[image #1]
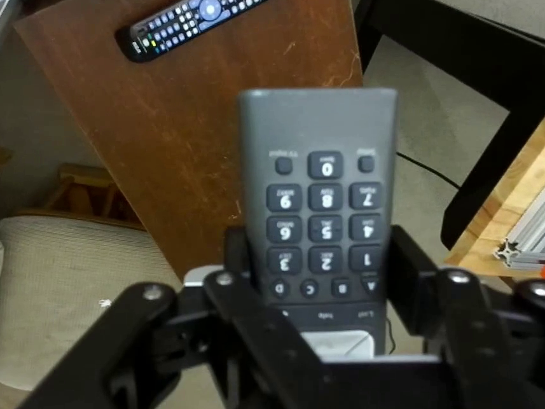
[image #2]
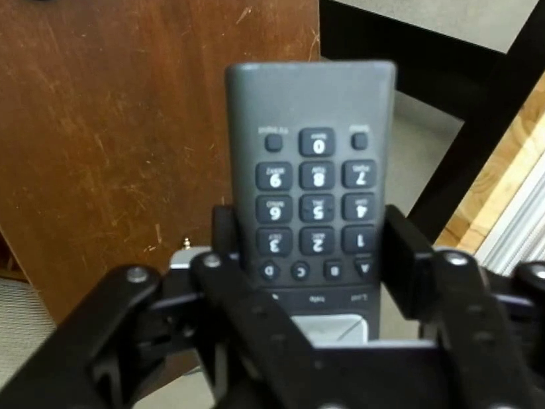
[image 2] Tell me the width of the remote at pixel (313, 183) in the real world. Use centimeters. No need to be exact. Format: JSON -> {"answer_cm": 5}
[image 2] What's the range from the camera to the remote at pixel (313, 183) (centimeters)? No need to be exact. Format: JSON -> {"answer_cm": 14}
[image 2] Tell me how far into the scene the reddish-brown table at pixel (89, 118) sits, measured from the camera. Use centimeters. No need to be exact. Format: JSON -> {"answer_cm": 46}
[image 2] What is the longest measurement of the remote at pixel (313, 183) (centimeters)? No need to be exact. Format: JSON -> {"answer_cm": 8}
